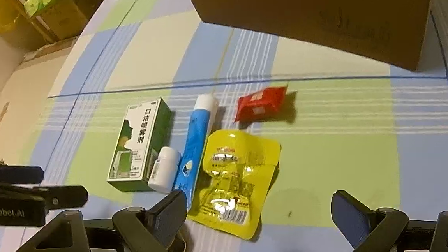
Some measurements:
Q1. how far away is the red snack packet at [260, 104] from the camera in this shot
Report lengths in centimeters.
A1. 31.4 centimeters

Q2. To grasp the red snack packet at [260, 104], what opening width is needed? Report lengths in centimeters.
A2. 3.0 centimeters

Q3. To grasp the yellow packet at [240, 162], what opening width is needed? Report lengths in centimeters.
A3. 6.7 centimeters

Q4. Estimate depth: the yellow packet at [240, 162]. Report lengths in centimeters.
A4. 29.3 centimeters

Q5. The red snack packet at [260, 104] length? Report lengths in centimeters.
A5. 5.6 centimeters

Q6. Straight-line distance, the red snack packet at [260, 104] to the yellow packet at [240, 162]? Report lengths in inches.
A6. 2.6 inches

